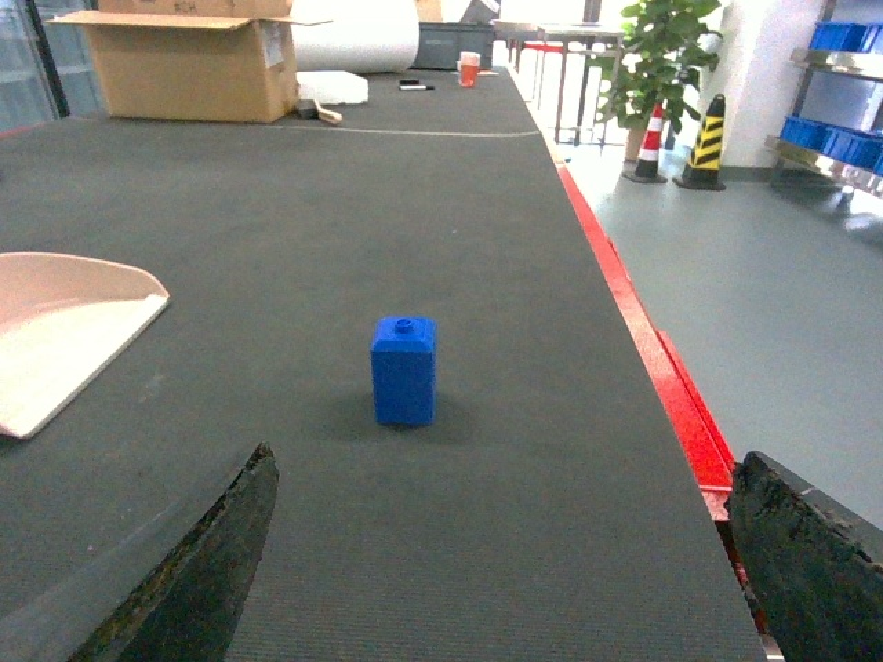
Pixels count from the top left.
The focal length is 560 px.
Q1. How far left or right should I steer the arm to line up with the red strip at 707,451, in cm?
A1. 18.5 cm right

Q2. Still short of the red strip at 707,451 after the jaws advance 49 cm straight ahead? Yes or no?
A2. no

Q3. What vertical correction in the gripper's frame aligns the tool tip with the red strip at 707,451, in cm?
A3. 21.6 cm down

